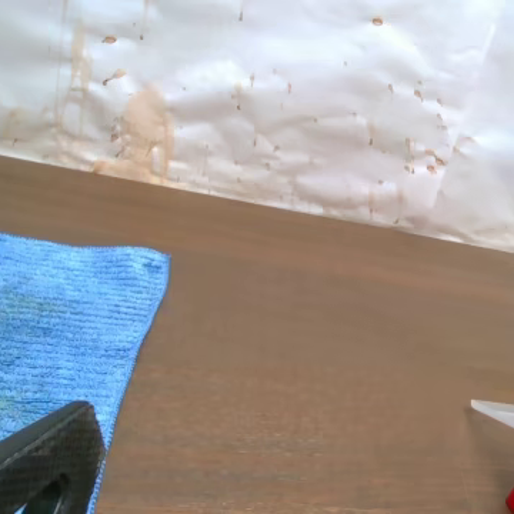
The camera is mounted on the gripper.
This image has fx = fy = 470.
<question>Which way, and how far, should the hand shift sideways to be centered on the blue cloth at (23, 347)? Report lengths in mm.</question>
<answer>206 mm to the left</answer>
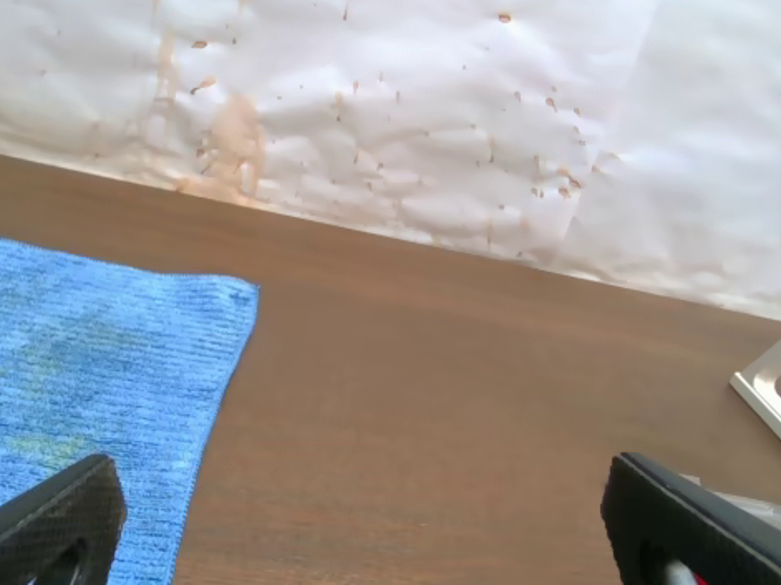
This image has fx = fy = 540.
<question>Which way, and how far, should the hand shift sideways to be centered on the blue cloth at (27, 358)? Report lengths in mm.</question>
<answer>214 mm to the left</answer>
